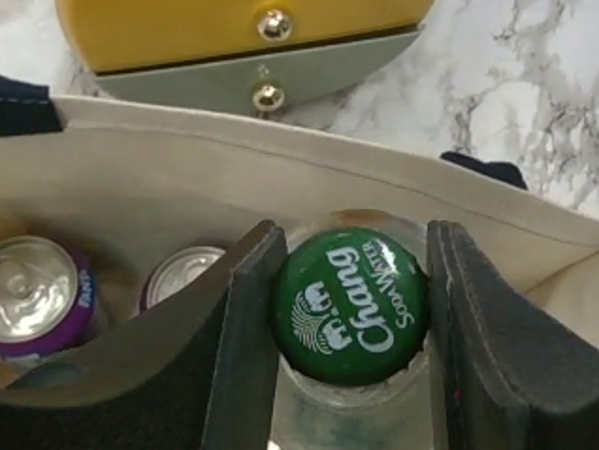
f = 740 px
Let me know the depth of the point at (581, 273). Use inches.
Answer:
13in.
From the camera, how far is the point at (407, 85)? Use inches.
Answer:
23in.
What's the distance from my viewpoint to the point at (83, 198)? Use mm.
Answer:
366mm.
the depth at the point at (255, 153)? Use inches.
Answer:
12in.
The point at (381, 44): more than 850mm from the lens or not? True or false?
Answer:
False.
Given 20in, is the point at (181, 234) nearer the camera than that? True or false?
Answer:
True.
